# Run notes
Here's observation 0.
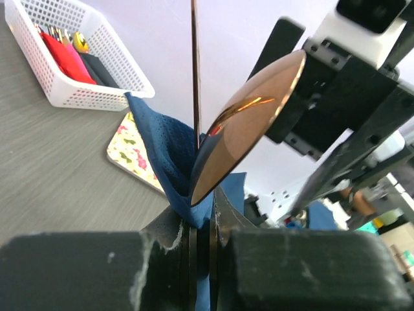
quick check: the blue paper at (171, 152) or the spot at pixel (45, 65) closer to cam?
the blue paper at (171, 152)
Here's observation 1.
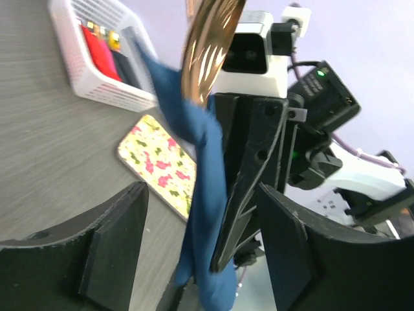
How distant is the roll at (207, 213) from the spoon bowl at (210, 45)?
0.079 m
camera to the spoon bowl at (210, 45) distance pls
0.097 m
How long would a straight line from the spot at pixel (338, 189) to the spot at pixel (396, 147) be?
0.380 m
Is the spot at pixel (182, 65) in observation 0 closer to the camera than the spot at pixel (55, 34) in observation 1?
no
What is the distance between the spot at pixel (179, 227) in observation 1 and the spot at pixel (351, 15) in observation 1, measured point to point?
0.676 m
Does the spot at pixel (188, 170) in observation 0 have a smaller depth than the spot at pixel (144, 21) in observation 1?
yes
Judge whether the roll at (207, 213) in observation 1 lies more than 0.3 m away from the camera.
no
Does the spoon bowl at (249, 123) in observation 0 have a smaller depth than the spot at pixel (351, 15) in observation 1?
yes
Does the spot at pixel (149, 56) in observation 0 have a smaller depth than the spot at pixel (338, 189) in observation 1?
no
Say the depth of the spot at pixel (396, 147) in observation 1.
0.726 m
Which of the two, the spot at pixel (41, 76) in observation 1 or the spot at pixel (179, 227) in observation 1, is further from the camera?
the spot at pixel (179, 227) in observation 1
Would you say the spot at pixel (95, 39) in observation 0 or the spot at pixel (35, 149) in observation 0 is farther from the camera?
the spot at pixel (95, 39) in observation 0
